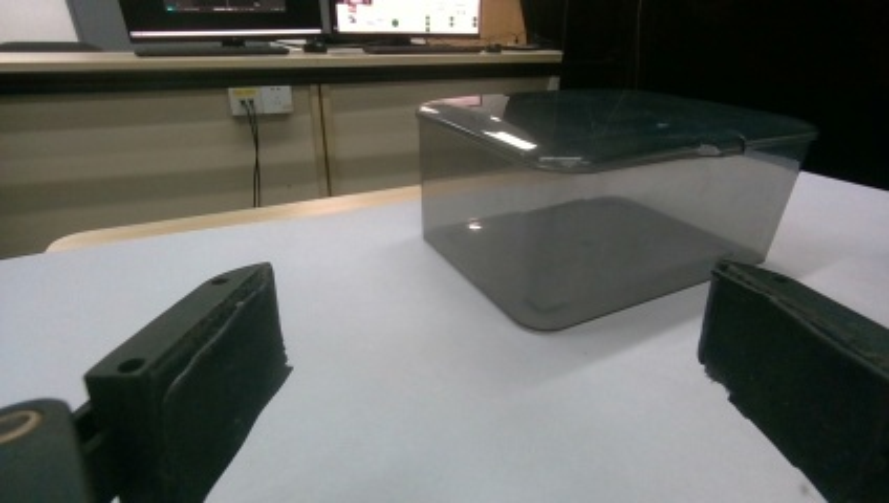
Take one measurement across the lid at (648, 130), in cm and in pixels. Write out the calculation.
Real size ≈ 22.8 cm
Edge pixels: (460, 130), (814, 130)
Size in pixels = 814 − 460 = 354 px
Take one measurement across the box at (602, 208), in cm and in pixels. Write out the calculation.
Real size ≈ 25.1 cm
Edge pixels: (424, 216), (787, 200)
Size in pixels = √((787 − 424)² + (216 − 200)²) = 363 px
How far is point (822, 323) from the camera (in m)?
0.067
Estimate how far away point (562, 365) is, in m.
0.234
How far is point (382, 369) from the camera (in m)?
0.230
